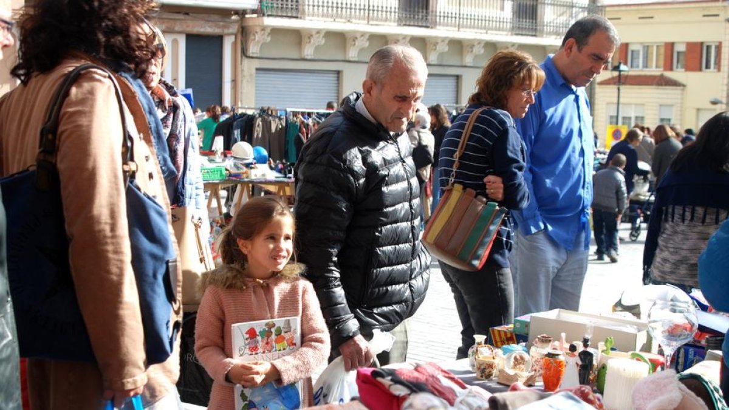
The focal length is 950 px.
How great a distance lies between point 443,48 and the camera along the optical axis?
98.4 feet

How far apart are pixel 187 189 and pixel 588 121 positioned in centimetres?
219

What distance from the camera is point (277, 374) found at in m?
3.34

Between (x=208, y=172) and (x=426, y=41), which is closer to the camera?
(x=208, y=172)

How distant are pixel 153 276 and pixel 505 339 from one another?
191 centimetres

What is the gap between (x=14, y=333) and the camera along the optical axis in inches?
72.3

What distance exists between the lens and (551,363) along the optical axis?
132 inches

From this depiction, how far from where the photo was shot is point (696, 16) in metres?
55.2

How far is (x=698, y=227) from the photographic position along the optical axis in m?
5.17

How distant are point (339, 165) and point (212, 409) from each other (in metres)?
0.98

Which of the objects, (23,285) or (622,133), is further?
(622,133)

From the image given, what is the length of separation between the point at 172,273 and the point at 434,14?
2797 centimetres

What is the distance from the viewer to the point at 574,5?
33312mm

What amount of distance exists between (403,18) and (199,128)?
40.0 ft

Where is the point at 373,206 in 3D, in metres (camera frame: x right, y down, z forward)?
(0.04, 0.01, 3.58)

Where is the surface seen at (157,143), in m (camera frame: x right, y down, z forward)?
(-0.60, -0.18, 2.78)

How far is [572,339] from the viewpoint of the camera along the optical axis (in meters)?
3.75

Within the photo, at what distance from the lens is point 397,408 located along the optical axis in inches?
92.0

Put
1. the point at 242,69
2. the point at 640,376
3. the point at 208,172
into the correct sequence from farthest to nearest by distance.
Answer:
the point at 242,69 > the point at 208,172 > the point at 640,376

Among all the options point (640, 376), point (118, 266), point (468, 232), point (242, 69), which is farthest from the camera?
point (242, 69)

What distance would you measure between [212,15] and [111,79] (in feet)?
77.9

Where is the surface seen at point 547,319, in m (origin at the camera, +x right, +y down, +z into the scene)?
(0.73, 0.45, 3.78)
